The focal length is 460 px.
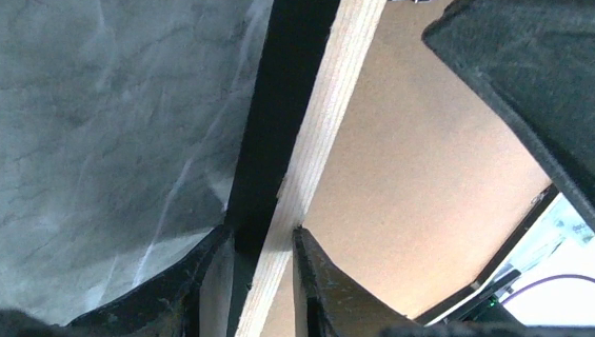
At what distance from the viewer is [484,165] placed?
0.810ft

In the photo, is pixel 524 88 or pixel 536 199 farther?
pixel 536 199

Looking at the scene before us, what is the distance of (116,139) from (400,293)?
10.19 inches

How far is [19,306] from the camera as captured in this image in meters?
0.120

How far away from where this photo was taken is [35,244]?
11.0cm

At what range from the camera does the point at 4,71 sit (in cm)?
8.2

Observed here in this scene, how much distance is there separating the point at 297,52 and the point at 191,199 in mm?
57

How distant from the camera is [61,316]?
13.3cm

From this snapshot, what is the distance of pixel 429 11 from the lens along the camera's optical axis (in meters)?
0.128

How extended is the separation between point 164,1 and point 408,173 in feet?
0.420

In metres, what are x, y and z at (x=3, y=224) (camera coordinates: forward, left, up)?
(0.101, 0.068, -0.013)

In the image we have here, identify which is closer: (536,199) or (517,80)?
(517,80)

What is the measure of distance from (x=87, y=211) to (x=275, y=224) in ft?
0.170

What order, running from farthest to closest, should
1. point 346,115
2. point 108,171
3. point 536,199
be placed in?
point 536,199, point 346,115, point 108,171

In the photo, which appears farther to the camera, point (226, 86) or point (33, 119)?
point (226, 86)

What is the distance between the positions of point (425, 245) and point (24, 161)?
0.767ft

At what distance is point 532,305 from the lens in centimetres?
89.0

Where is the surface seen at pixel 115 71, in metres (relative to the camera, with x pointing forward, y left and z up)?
(0.095, 0.039, 0.021)

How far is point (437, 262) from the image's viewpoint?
32.1 cm

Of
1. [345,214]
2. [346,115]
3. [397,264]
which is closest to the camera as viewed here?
[346,115]

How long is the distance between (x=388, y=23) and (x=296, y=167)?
4.5cm

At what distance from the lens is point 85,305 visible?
137 mm

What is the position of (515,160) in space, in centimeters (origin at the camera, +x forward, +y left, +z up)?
(27.8, -13.1, 0.5)
